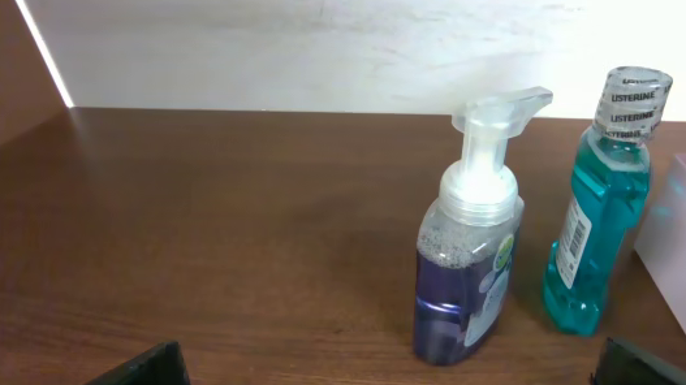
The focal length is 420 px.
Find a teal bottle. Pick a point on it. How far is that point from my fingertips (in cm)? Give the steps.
Where the fingertips would meet: at (392, 362), depth: about 9.5 cm
Teal bottle: at (612, 167), depth: about 23.2 cm
Ahead = object depth - fingertip depth = 23.2 - 9.5 = 13.7 cm
Right of the fingertips: about 12.0 cm
Down from the fingertips: about -5.9 cm
Straight-line distance = sqrt(ahead^2 + right^2 + down^2) = sqrt(13.7^2 + 12.0^2 + (-5.9)^2) = 19.1 cm
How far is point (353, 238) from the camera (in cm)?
38.2
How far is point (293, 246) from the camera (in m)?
0.373
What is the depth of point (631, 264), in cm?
35.0
